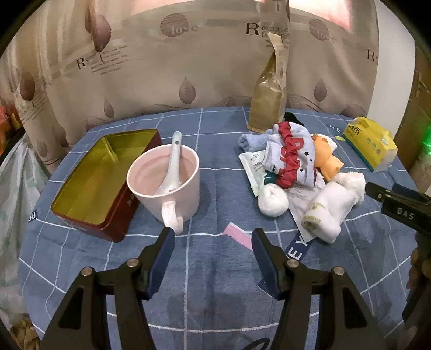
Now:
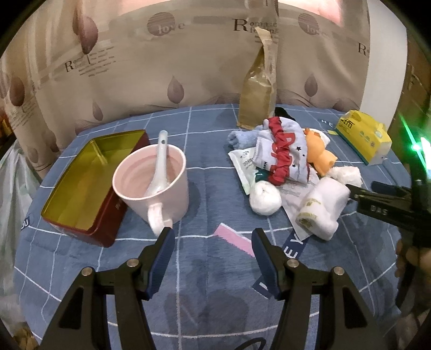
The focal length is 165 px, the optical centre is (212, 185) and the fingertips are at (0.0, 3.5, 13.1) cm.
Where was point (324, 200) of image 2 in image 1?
[329, 204]
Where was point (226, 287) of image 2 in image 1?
[232, 284]
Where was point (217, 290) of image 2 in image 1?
[224, 286]
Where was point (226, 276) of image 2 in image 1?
[233, 274]
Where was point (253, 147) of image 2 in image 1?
[263, 150]
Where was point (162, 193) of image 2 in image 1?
[176, 192]
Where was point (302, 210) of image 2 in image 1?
[307, 214]
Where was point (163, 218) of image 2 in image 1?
[176, 216]
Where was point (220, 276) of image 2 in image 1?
[227, 273]
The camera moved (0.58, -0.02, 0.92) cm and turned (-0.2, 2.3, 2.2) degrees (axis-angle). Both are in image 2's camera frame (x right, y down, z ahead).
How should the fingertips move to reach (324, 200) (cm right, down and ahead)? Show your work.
Match in image 1: (329, 204)
Lens distortion: too large to triangulate
Estimated depth ≈ 17.8 cm
Right of the camera ≈ 14.5 cm
Down from the camera ≈ 1.9 cm
From the fingertips = (right, down, depth) - fingertips = (14.5, 1.9, 17.8) - (0.0, 3.5, 13.1) = (14.5, -1.6, 4.7) cm
Between the fingers? no
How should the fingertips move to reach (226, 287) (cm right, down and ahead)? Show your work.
Match in image 1: (232, 284)
Lens distortion: too large to triangulate
Estimated depth ≈ 15.8 cm
Right of the camera ≈ 1.5 cm
Down from the camera ≈ 11.4 cm
From the fingertips = (right, down, depth) - fingertips = (1.5, 11.4, 15.8) - (0.0, 3.5, 13.1) = (1.5, 7.9, 2.7) cm
Between the fingers? no
